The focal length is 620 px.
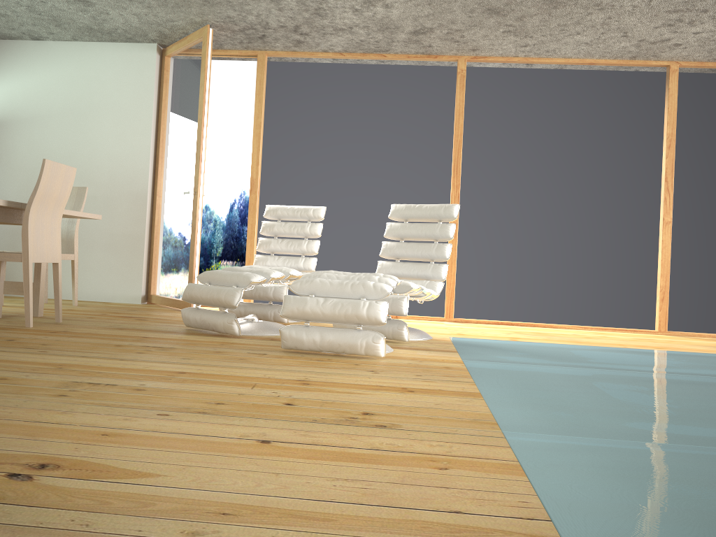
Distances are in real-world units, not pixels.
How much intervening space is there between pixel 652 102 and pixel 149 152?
15.2 ft

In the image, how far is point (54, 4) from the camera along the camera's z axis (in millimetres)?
5019

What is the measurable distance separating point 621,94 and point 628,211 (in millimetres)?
1059

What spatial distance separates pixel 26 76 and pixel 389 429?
18.6ft

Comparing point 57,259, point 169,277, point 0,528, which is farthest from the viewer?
point 169,277

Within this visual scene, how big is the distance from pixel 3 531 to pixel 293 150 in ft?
16.4

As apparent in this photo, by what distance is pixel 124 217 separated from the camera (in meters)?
5.80

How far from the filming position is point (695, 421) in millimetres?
2163

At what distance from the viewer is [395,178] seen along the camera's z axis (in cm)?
575

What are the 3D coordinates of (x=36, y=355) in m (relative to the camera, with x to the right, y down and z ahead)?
(-1.44, 0.47, 2.77)

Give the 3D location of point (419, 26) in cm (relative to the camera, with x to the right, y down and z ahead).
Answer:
(51, -183, 506)

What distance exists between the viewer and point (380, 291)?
10.7ft

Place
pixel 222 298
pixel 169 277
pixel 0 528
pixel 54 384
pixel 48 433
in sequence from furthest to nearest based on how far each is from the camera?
pixel 169 277, pixel 222 298, pixel 54 384, pixel 48 433, pixel 0 528

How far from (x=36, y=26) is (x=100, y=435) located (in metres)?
5.14

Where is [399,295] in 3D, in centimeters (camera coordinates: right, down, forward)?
(26, 29, 394)

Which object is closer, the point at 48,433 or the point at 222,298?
the point at 48,433

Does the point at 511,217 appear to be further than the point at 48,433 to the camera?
Yes

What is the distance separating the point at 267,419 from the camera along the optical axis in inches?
74.5

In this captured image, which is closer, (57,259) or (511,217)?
(57,259)

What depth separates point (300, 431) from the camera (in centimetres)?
178

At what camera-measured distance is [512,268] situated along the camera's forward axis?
5640 mm

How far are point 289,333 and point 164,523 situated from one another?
2.12 metres

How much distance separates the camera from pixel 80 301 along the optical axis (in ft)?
18.7
